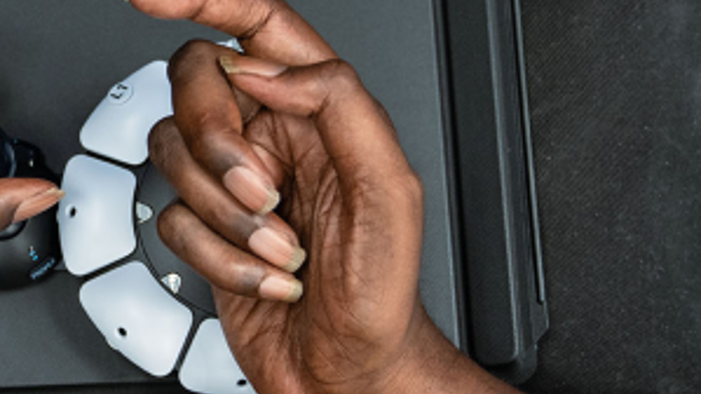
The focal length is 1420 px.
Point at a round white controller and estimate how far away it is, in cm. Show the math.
Pixel: (134, 252)
Edges: (101, 99), (186, 388)
Size in pixels = sqrt((186 - 101)**2 + (388 - 99)**2) = 301 px
Actual size ~ 12.2 cm
Depth = focal length * actual size / size in pixels = 1420 * 12.2 / 301 = 57.6 cm
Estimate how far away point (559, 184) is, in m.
0.65
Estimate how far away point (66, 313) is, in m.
0.61
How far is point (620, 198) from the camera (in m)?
0.65
